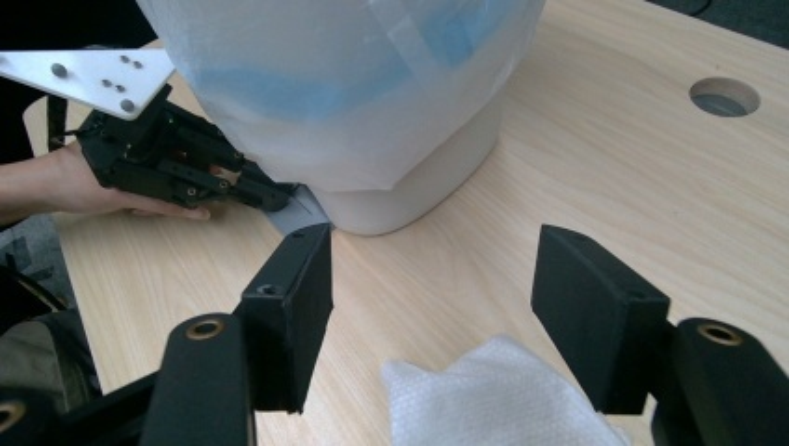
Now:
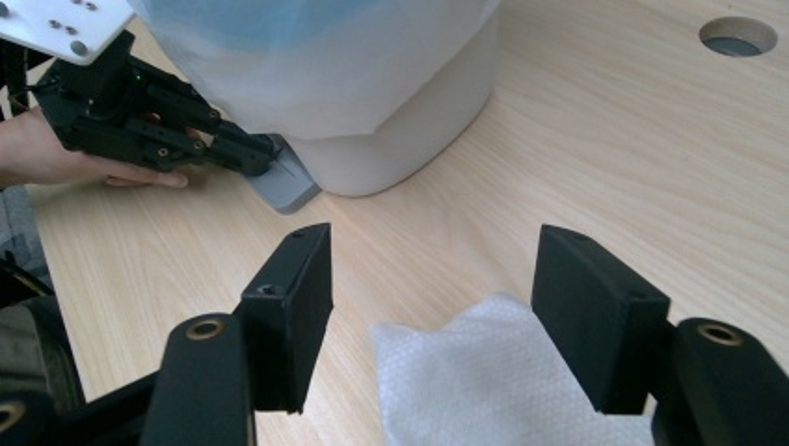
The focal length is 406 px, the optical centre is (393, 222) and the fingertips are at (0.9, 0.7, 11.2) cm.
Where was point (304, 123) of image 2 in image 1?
[328, 178]
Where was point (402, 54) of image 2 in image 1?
[421, 125]
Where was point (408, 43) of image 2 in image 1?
[427, 116]
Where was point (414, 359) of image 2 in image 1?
[423, 399]
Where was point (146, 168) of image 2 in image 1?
[173, 203]
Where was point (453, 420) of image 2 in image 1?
out of view
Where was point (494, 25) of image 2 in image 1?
[502, 89]
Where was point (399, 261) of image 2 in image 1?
[408, 300]
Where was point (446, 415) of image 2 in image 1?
out of view
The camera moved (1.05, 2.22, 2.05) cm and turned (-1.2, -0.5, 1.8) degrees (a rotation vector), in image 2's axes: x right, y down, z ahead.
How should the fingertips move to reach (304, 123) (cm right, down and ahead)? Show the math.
Match in image 1: (328, 178)
Lens distortion: small
Corrected for the turn = (328, 178) rotated by (1.2, 0.5, -1.8) degrees = (330, 171)
Shift in y = 171 − 123 = 48 px
Pixels from centre = 171 − 222 = -51 px
Depth = (focal length × move down − pixels from centre × move ahead) / shift = (406 × 2.22 − (-51) × 2.05) / 48 = (901.32 − (-104.55)) / 48 = 1005.87 / 48 = 21.0 cm
Right of the camera = (x − centre x) × depth / focal length = (304 − 393) × 21.0 / 406 = -4.6 cm
Down from the camera = (y − centre y) × depth / focal length = (123 − 222) × 21.0 / 406 = -5.1 cm
Offset = (right, down, depth) − fingertips = (-4.6, -5.1, 21.0) − (0.9, 0.7, 11.2) = (-5.5, -5.8, 9.8) cm
Would closing now pinch that exact spot? no
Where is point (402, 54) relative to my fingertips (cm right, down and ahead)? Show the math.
Match in image 1: (421, 125)
Lens distortion: small
Corrected for the turn = (421, 125) rotated by (1.2, 0.5, -1.8) degrees = (422, 115)
Shift in y = 115 − 54 = 61 px
Pixels from centre = 115 − 222 = -107 px
Depth = (focal length × move down − pixels from centre × move ahead) / shift = (406 × 2.22 − (-107) × 2.05) / 61 = (901.32 − (-219.35)) / 61 = 1120.67 / 61 = 18.4 cm
Right of the camera = (x − centre x) × depth / focal length = (402 − 393) × 18.4 / 406 = 0.4 cm
Down from the camera = (y − centre y) × depth / focal length = (54 − 222) × 18.4 / 406 = -7.6 cm
Offset = (right, down, depth) − fingertips = (0.4, -7.6, 18.4) − (0.9, 0.7, 11.2) = (-0.5, -8.3, 7.2) cm
Would closing now pinch that exact spot? no
